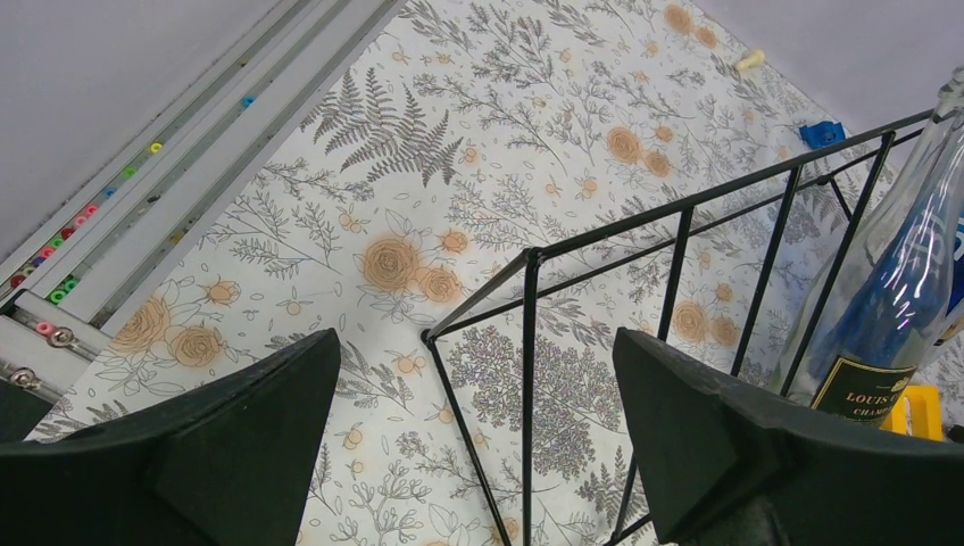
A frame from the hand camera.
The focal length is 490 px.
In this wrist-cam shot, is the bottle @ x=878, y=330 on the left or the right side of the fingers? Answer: right
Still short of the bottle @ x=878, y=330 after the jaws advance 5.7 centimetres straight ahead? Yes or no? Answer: Yes
